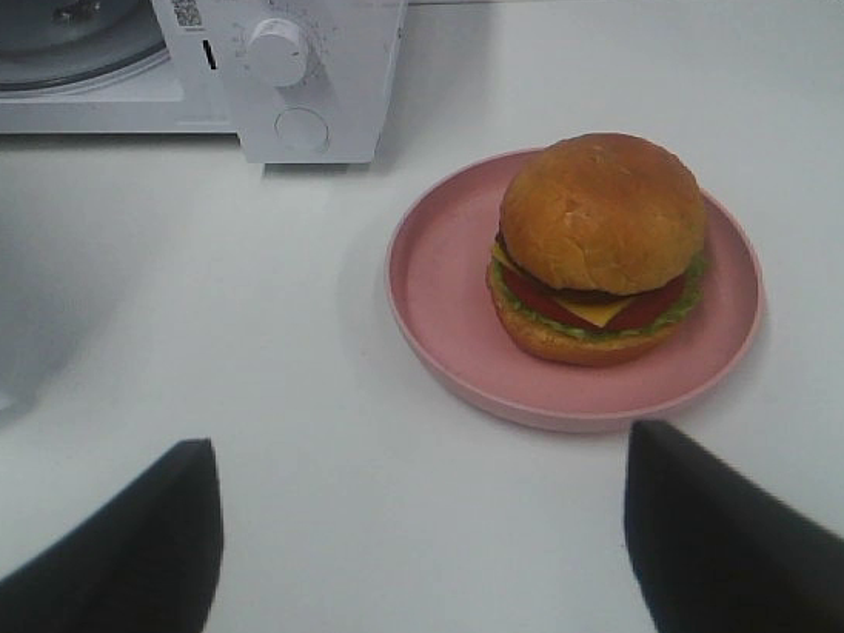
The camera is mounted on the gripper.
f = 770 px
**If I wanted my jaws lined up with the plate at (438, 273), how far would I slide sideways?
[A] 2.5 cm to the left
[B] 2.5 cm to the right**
B

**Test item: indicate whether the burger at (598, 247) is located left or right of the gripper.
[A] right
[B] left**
A

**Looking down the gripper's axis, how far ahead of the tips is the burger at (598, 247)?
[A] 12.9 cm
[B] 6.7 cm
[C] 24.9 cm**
C

